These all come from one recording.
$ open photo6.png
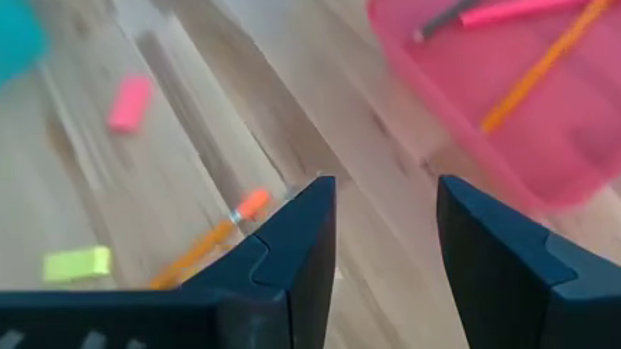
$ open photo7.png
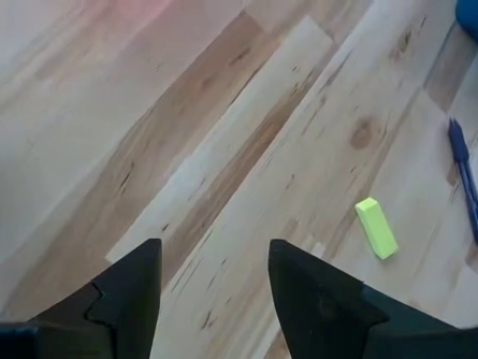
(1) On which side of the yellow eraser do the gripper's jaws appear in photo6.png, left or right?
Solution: right
